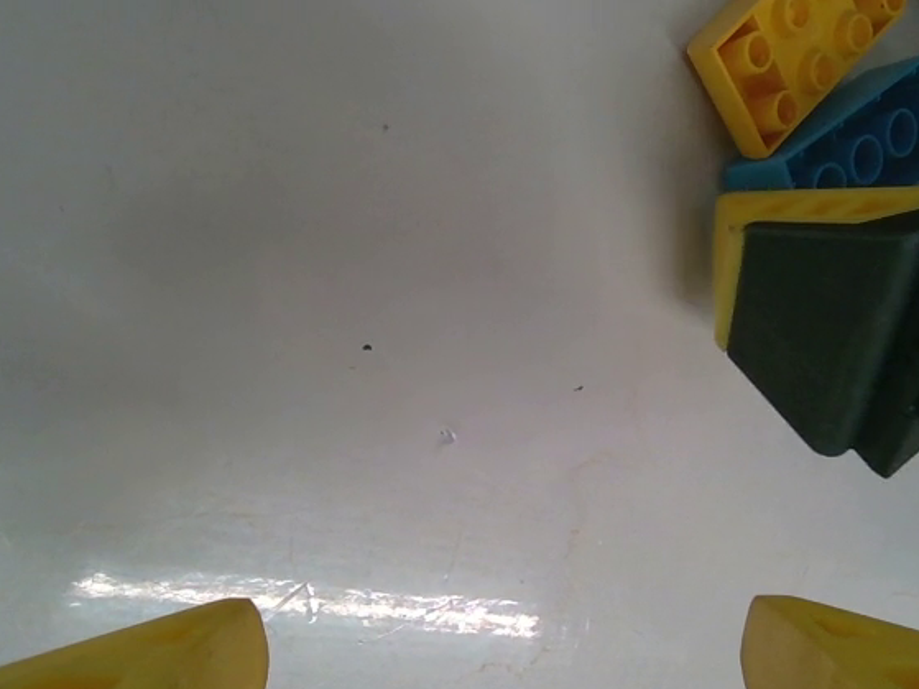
From the jaws, the blue brick located at 877,132 is off to the right as seen in the photo.
Looking at the yellow lego located at 771,55, you'd find the gripper off to the left in this shot.
